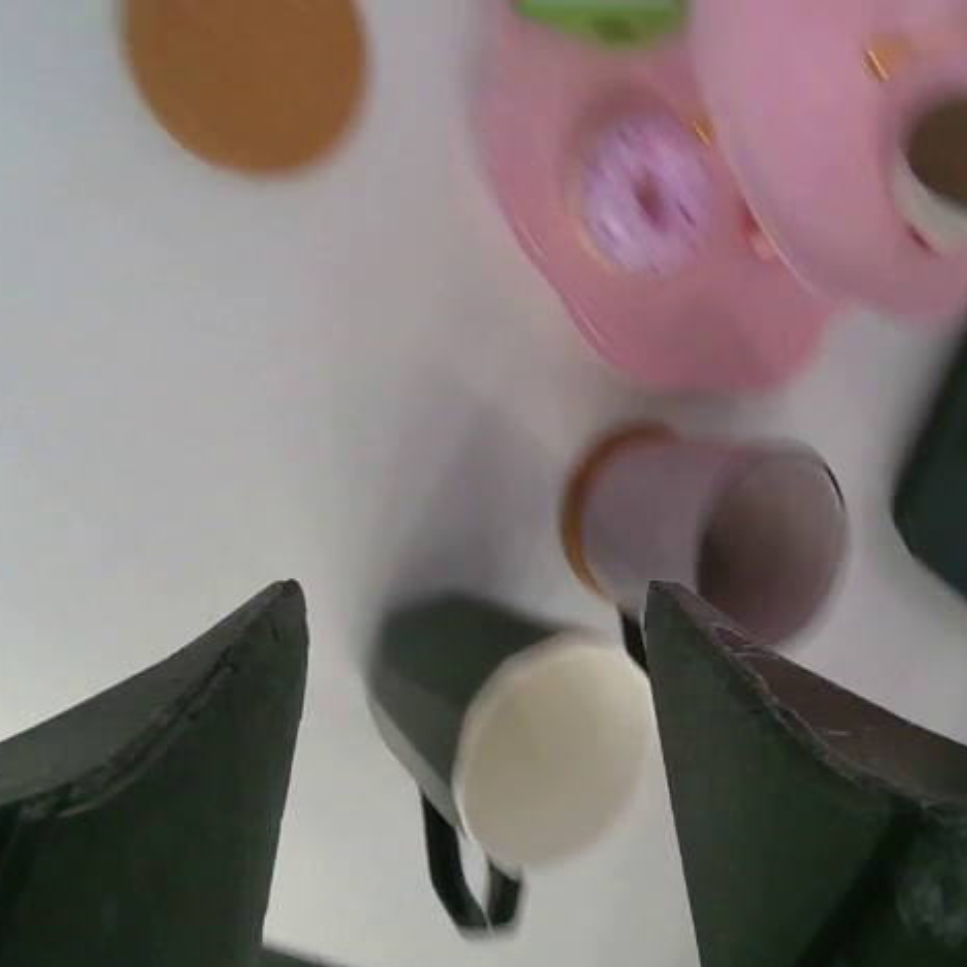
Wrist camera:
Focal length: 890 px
- Along the approach axis only, how far from the fingertips to the sprinkled doughnut at column 647, row 191 in millimeters? No need to be exact.
= 263
- Is the target, the coaster at column 246, row 67, left or right of where the fingers are?
= left
- Sideways adjustment for the sprinkled doughnut at column 647, row 191 in millimeters? No need to be exact.
= right 72
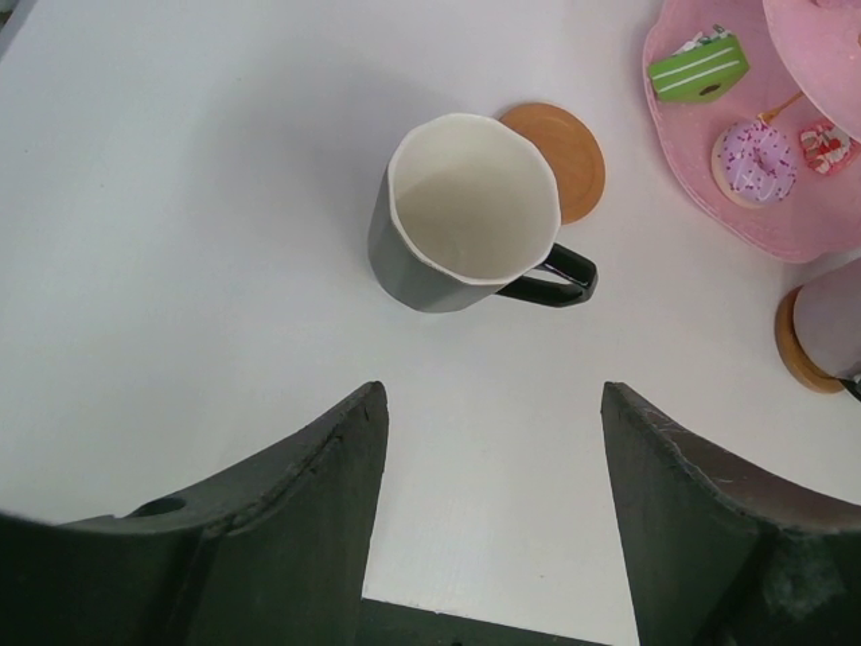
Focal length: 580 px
- Along the approach axis only, how far from the fingertips to the sprinkled doughnut at column 752, row 155 in millimeters? No need to be exact.
= 293
- Is the target, the sprinkled doughnut at column 752, row 155, left or right of where the fingers are?
= right
- Sideways adjustment for the coaster at column 538, row 121 in millimeters? No need to be exact.
= right 30
